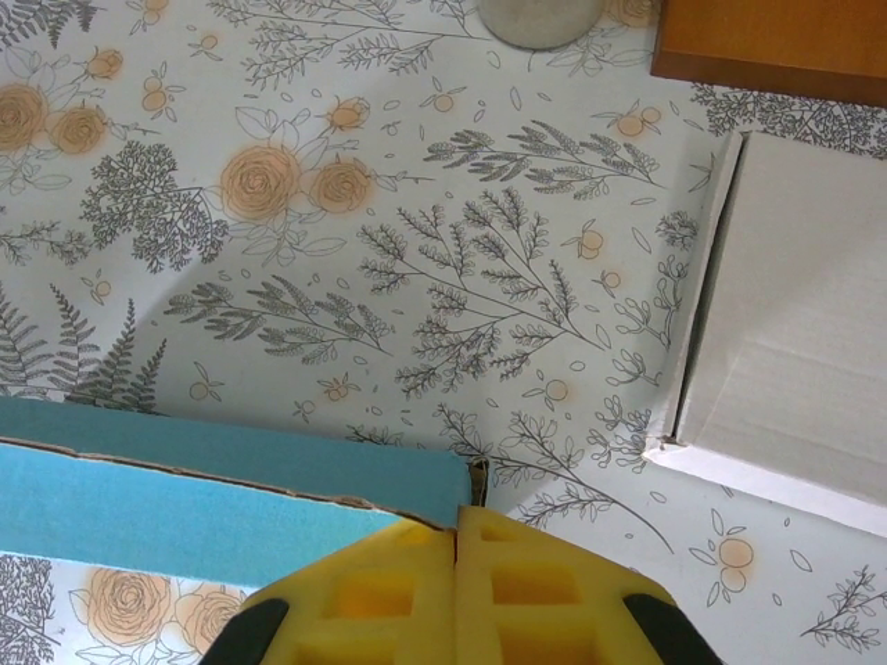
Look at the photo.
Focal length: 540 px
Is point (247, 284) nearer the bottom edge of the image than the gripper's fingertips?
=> no
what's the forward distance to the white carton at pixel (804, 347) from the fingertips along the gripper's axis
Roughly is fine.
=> 0.10 m
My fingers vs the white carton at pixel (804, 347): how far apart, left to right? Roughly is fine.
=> 0.13 m right
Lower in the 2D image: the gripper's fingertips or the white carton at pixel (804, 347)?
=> the gripper's fingertips
